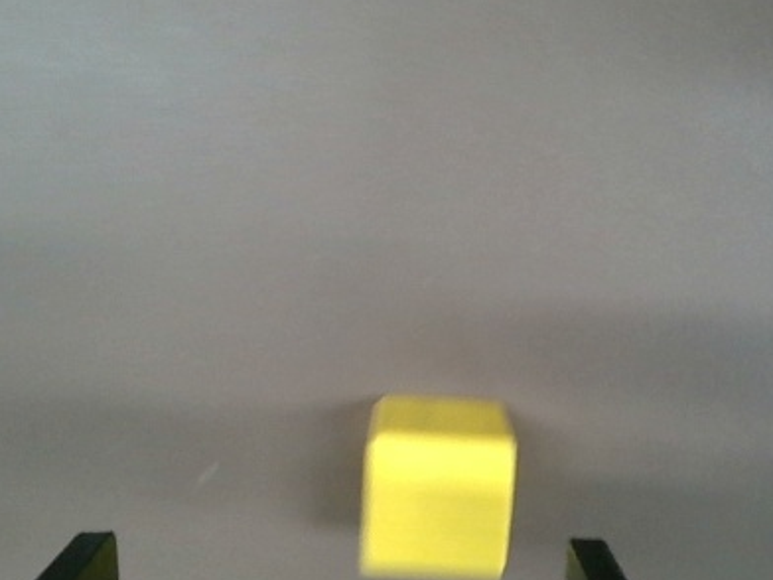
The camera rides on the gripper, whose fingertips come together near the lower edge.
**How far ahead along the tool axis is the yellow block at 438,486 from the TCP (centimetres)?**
9.0

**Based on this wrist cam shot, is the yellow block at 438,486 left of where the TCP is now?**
Nope

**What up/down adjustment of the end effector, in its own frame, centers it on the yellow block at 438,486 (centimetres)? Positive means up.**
-2.0

